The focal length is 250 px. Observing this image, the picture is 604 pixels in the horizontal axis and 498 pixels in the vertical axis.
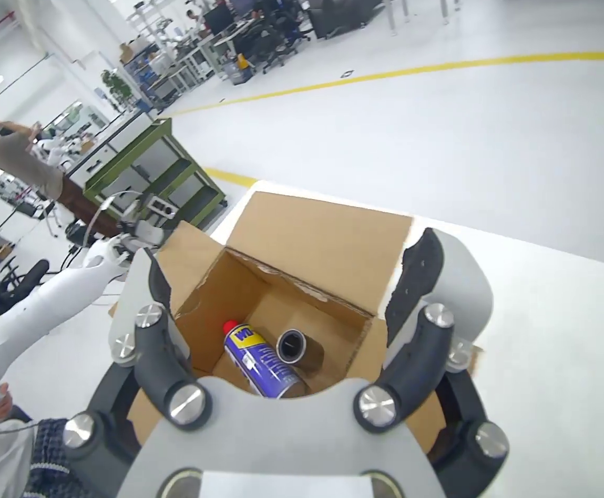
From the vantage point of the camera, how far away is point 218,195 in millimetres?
1889

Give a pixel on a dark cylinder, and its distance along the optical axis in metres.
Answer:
(299, 351), 0.376 metres

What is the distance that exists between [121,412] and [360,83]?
111.28 inches

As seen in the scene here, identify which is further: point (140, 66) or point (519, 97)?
point (140, 66)

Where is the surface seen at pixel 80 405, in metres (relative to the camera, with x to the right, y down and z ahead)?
(-1.338, 0.953, 1.413)

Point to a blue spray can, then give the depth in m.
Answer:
(259, 357), 0.408 m

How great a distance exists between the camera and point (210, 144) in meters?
3.090

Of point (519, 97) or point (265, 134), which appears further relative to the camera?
point (265, 134)

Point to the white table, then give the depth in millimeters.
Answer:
[544,307], 337 millimeters

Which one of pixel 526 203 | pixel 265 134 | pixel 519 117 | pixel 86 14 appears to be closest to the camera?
pixel 526 203

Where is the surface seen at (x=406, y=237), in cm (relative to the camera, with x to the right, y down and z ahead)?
(11.5, -1.2, 28.8)

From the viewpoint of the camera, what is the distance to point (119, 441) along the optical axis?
0.204 feet

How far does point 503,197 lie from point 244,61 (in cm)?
433.1

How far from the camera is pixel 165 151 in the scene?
1610 mm

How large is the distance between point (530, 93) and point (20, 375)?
4.191 m

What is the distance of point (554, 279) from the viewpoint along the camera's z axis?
0.346 meters

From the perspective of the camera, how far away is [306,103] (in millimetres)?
2568

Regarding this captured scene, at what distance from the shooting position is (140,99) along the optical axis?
453.6 cm

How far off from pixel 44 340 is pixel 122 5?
5877mm

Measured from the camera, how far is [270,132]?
2548 mm

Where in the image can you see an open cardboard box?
(324, 238)
